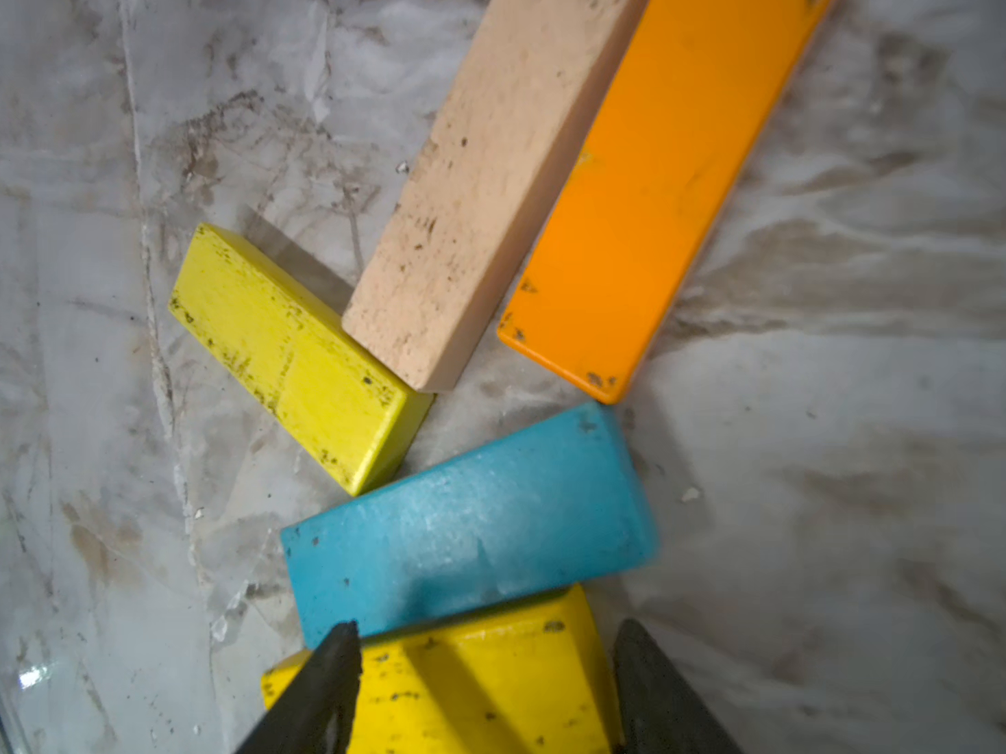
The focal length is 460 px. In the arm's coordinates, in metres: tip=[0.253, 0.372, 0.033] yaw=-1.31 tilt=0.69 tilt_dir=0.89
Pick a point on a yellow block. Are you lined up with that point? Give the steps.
Yellow block: pixel (479, 702)
Spot straight below the gripper: (490, 648)
Gap right in the image ≈ -0.001 m
Gap up in the image ≈ -0.009 m
Image right, in the arm's axes = (cos(yaw), sin(yaw)) = (cos(-1.31), sin(-1.31)) = (0.258, -0.966)
Image up, in the arm's axes = (-sin(yaw), cos(yaw)) = (0.966, 0.258)
Move = gap right × image right + gap up × image up = -0.001 × (0.258, -0.966) + (-0.009) × (0.966, 0.258) = (-0.009, -0.001) m
New position = tip + move = (0.253, 0.372) + (-0.009, -0.001) = (0.244, 0.371) m
Length of the move = √((-0.009)² + (-0.001)²) = 0.009 m
Lined up (within 0.02 m)? 0.009 < 0.02, so yes
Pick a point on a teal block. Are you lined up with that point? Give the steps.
Teal block: pixel (467, 526)
Spot straight below the gripper: (490, 648)
Gap right in the image ≈ -0.005 m
Gap up in the image ≈ 0.023 m
Image right, in the arm's axes = (cos(yaw), sin(yaw)) = (cos(-1.31), sin(-1.31)) = (0.258, -0.966)
Image up, in the arm's axes = (-sin(yaw), cos(yaw)) = (0.966, 0.258)
Move = gap right × image right + gap up × image up = -0.005 × (0.258, -0.966) + 0.023 × (0.966, 0.258) = (0.021, 0.011) m
New position = tip + move = (0.253, 0.372) + (0.021, 0.011) = (0.274, 0.383) m
Length of the move = √(0.021² + 0.011²) = 0.024 m
Lined up (within 0.02 m)? 0.024 ≥ 0.02, so no
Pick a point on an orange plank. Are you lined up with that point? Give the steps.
Orange plank: pixel (657, 177)
Spot straight below the gripper: (490, 648)
Gap right in the image ≈ 0.034 m
Gap up in the image ≈ 0.085 m
Image right, in the arm's axes = (cos(yaw), sin(yaw)) = (cos(-1.31), sin(-1.31)) = (0.258, -0.966)
Image up, in the arm's axes = (-sin(yaw), cos(yaw)) = (0.966, 0.258)
Move = gap right × image right + gap up × image up = 0.034 × (0.258, -0.966) + 0.085 × (0.966, 0.258) = (0.091, -0.011) m
New position = tip + move = (0.253, 0.372) + (0.091, -0.011) = (0.344, 0.361) m
Length of the move = √(0.091² + (-0.011)²) = 0.092 m
Lined up (within 0.02 m)? 0.092 ≥ 0.02, so no
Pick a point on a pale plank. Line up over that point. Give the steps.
Pale plank: pixel (479, 177)
Spot straight below the gripper: (490, 648)
Gap right in the image ≈ -0.001 m
Gap up in the image ≈ 0.092 m
Image right, in the arm's axes = (cos(yaw), sin(yaw)) = (cos(-1.31), sin(-1.31)) = (0.258, -0.966)
Image up, in the arm's axes = (-sin(yaw), cos(yaw)) = (0.966, 0.258)
Move = gap right × image right + gap up × image up = -0.001 × (0.258, -0.966) + 0.092 × (0.966, 0.258) = (0.089, 0.025) m
New position = tip + move = (0.253, 0.372) + (0.089, 0.025) = (0.342, 0.397) m
Length of the move = √(0.089² + 0.025²) = 0.092 m
Already lined up (within 0.02 m)? 0.092 ≥ 0.02, so no
